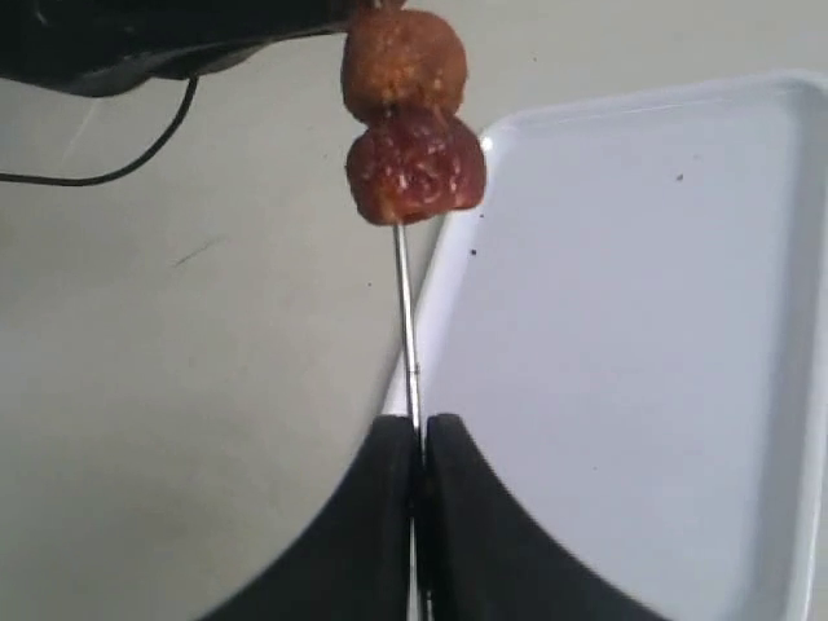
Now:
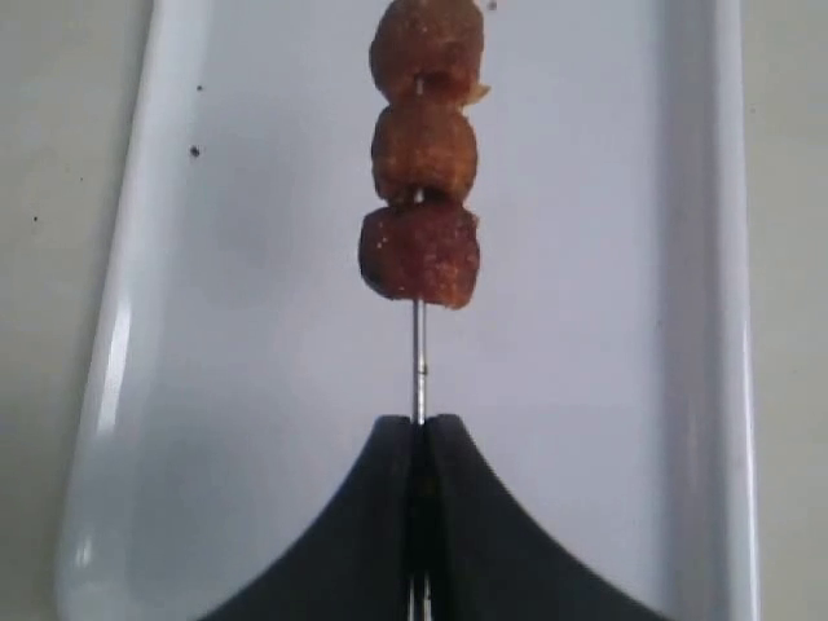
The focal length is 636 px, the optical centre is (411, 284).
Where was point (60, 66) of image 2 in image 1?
hidden
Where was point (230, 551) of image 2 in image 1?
hidden
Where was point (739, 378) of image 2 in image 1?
[819, 408]
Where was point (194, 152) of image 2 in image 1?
[473, 252]
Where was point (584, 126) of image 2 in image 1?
[729, 248]
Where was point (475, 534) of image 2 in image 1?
on the gripper
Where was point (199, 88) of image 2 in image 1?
[482, 217]
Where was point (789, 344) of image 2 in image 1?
out of view
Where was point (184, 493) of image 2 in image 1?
hidden
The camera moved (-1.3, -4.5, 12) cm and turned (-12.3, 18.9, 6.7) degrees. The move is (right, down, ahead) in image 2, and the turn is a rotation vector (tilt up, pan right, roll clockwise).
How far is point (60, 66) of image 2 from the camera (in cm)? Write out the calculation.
Same point in image 1: hidden, so can't triangulate
Depth by eye ~ 25.4 cm
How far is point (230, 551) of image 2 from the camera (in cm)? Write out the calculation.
Same point in image 1: hidden, so can't triangulate
Depth by eye ~ 18.8 cm
